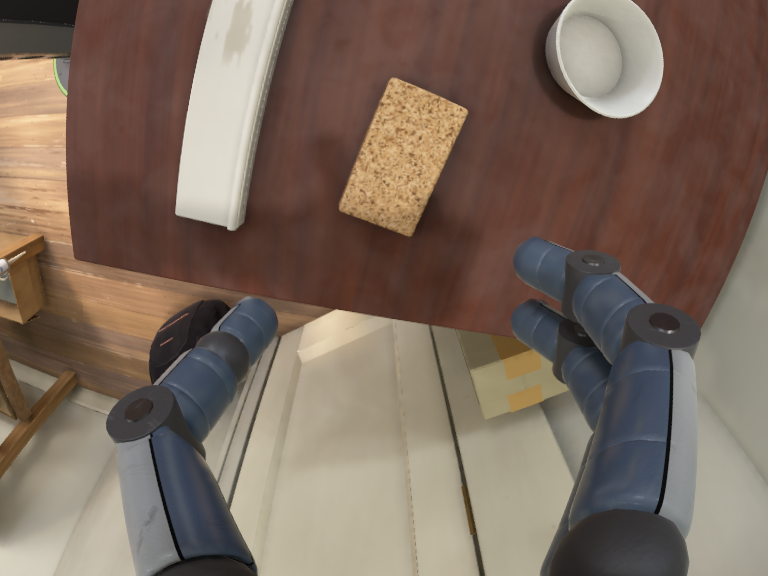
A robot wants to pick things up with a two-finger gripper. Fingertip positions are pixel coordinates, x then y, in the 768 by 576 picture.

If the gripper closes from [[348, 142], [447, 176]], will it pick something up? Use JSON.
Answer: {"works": true}

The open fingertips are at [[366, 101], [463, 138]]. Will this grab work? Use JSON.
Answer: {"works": true}

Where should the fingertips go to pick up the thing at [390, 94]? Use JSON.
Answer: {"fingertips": [[350, 136], [447, 175]]}

